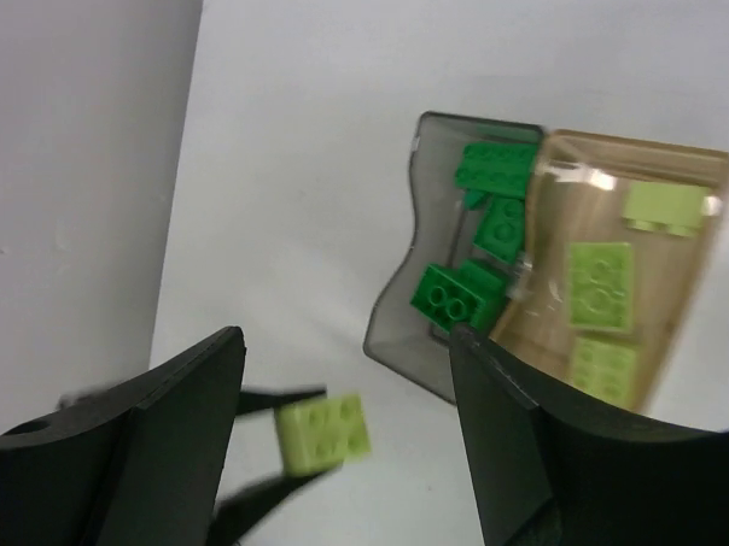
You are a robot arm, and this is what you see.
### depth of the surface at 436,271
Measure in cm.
About 30.4 cm.

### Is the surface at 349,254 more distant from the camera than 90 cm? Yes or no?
No.

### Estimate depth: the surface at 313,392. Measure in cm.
About 25.3 cm.

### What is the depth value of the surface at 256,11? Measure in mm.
About 495 mm.

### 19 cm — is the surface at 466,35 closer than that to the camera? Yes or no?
No.

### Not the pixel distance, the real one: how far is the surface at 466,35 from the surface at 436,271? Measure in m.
About 0.172 m.

